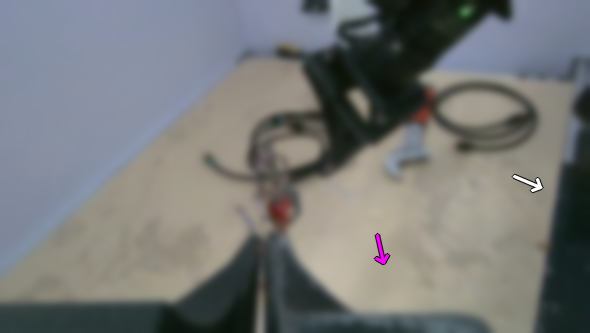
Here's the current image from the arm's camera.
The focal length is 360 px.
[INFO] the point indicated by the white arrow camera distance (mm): 462
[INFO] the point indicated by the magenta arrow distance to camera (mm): 433
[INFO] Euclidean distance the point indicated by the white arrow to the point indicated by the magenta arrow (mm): 231
